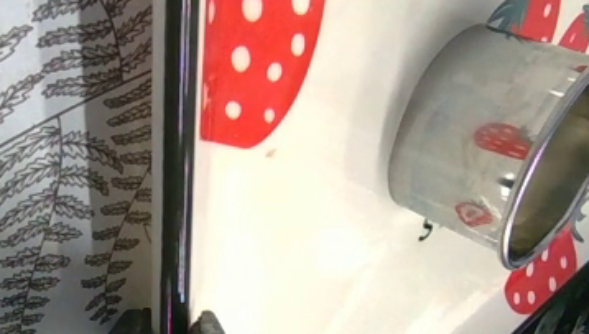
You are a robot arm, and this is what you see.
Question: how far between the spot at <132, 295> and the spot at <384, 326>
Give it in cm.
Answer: That's roughly 13.1cm.

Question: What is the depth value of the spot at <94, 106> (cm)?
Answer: It's about 11.3cm away.

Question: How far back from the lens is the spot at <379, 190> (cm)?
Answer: The depth is 20.1cm.

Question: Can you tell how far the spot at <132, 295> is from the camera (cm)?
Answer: The depth is 14.0cm.

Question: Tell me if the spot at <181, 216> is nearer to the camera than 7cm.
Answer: no

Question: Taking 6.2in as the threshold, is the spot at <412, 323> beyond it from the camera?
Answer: yes

